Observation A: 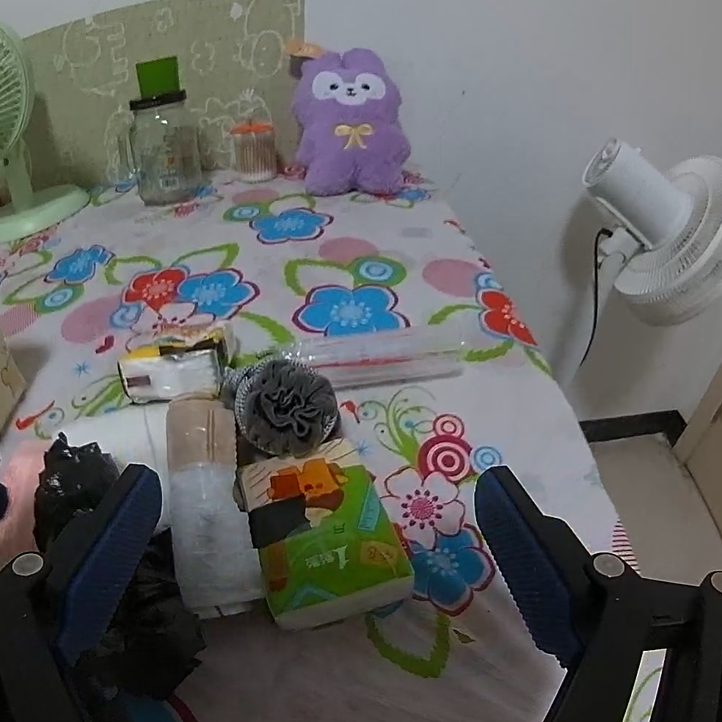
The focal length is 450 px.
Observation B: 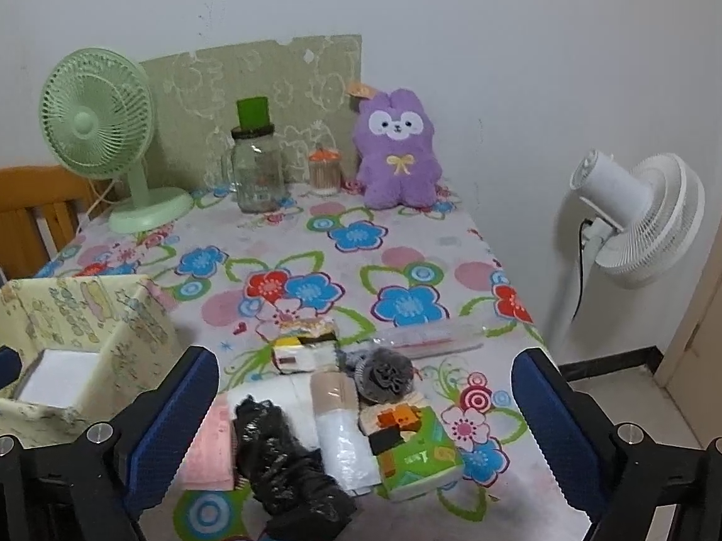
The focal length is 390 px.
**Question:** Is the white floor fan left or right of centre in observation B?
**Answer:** right

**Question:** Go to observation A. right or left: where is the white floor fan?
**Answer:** right

